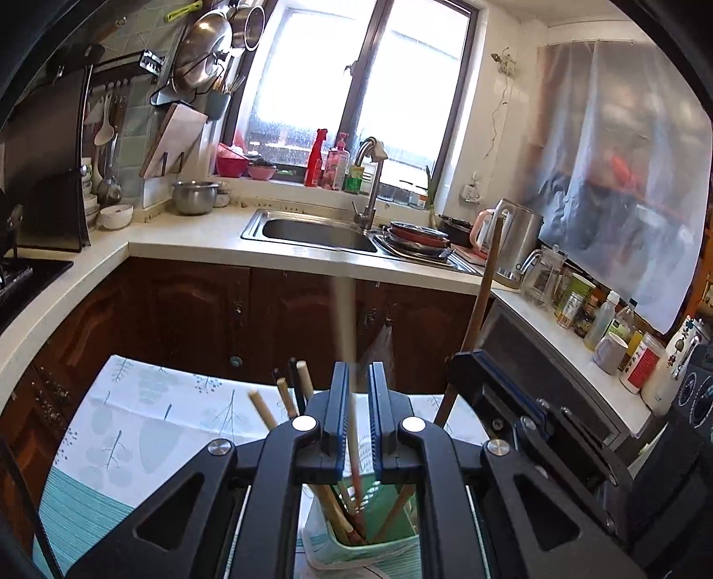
The z-distance from the camera to the spot at 431,431 is 0.075 m.
Out of the spot at 211,459 and the spot at 214,249, the one further from the camera is the spot at 214,249.
The camera sees the spot at 244,192 at a depth of 1.018 m.
Depth comparison of the spot at 141,209 and the spot at 514,284: the farther is the spot at 514,284.
From the lens, the spot at 220,455 is about 0.063 m away.
As the crow flies, the spot at 244,192 to the spot at 220,455 is 1.159 m.
